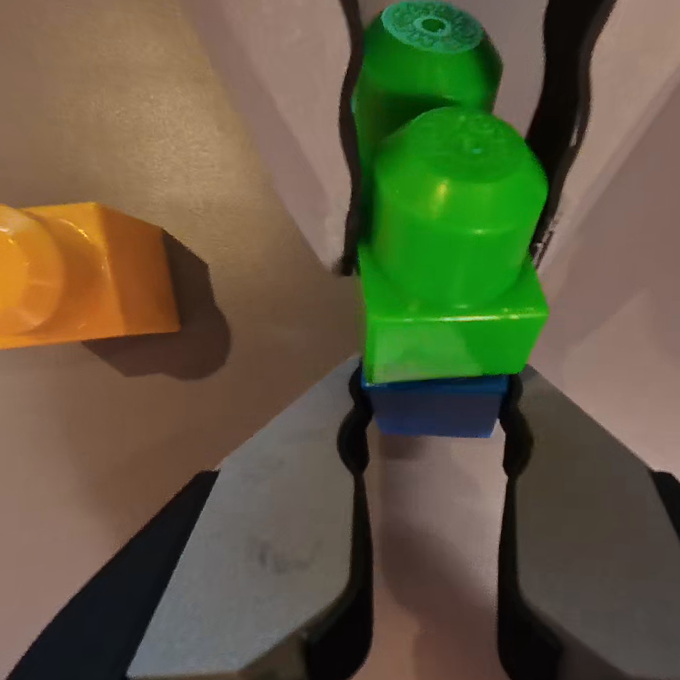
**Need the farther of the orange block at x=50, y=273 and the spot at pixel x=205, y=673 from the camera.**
The orange block at x=50, y=273 is deeper.

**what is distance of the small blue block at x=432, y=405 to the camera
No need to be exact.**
About 122 mm.

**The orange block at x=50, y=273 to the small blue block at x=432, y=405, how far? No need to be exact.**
Just about 84 mm.

